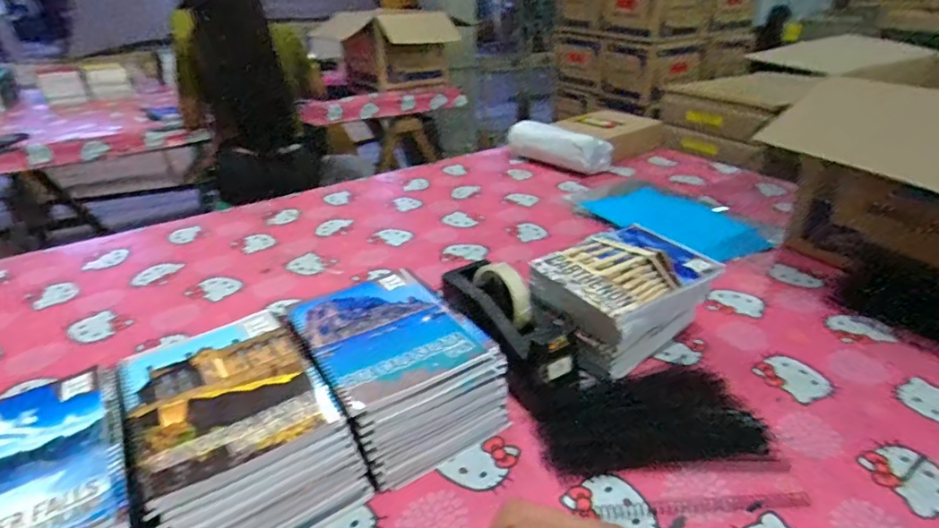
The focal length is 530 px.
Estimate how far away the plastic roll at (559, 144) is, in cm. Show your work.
Endpoints: (508, 132), (612, 161)
Actual span: about 27.8 cm
Apparent span = sqrt((612 - 508)^2 + (161 - 132)^2) = 108 px
Depth = focal length * actual span / apparent span = 530 * 27.8 / 108 = 136.4 cm
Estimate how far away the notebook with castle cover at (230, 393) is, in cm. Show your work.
Endpoints: (134, 449), (320, 377)
Actual span: about 18.3 cm
Apparent span = sqrt((320 - 134)^2 + (449 - 377)^2) = 199 px
Depth = focal length * actual span / apparent span = 530 * 18.3 / 199 = 48.7 cm
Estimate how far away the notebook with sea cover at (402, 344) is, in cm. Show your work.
Endpoints: (286, 311), (497, 353)
Actual span: about 23.0 cm
Apparent span = sqrt((497 - 286)^2 + (353 - 311)^2) = 215 px
Depth = focal length * actual span / apparent span = 530 * 23.0 / 215 = 56.7 cm
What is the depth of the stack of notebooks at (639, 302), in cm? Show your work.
Endpoints: (581, 369), (722, 263)
Actual span: about 22.9 cm
Apparent span = sqrt((722 - 581)^2 + (369 - 263)^2) = 176 px
Depth = focal length * actual span / apparent span = 530 * 22.9 / 176 = 69.0 cm
